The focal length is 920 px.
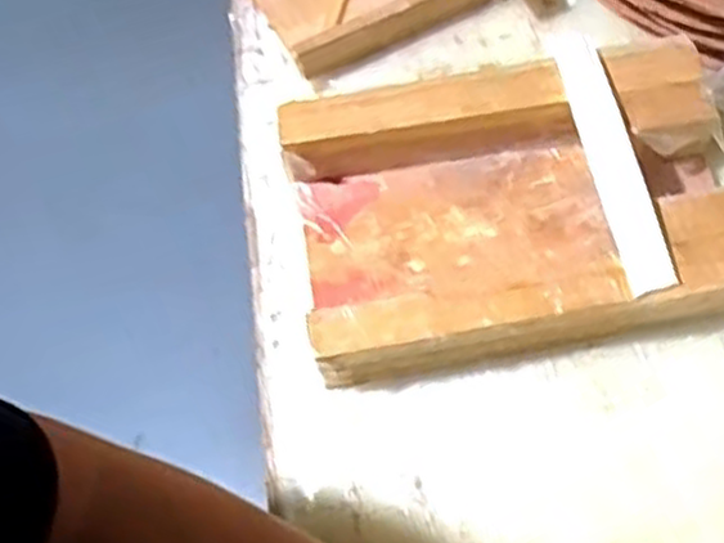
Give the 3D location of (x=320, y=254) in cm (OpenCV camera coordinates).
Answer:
(-2.5, -1.2, 59.4)

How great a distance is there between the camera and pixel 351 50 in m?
0.650

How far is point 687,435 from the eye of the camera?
56.2 centimetres

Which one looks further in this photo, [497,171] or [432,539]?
[497,171]

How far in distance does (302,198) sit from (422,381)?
141mm

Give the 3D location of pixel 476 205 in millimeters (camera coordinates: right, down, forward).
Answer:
(73, -43, 592)

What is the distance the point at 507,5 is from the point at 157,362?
1.770 m

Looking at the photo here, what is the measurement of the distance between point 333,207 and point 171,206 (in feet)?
5.309

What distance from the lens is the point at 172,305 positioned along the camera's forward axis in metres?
2.254

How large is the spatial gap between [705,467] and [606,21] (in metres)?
0.324

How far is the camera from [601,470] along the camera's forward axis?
0.578m

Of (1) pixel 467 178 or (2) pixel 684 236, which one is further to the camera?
(1) pixel 467 178

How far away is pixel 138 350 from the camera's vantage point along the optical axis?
2.250 meters

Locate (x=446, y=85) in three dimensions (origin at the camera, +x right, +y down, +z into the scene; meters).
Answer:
(0.054, -0.119, 0.583)

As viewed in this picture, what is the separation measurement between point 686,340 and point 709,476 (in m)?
0.087

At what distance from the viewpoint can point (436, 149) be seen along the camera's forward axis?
593 mm

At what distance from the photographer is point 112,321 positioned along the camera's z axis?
2.213 metres

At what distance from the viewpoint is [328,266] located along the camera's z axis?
59.1 cm

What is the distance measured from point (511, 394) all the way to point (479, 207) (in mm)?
120

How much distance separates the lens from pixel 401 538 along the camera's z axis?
53.8 centimetres

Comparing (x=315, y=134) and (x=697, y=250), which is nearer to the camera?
(x=697, y=250)
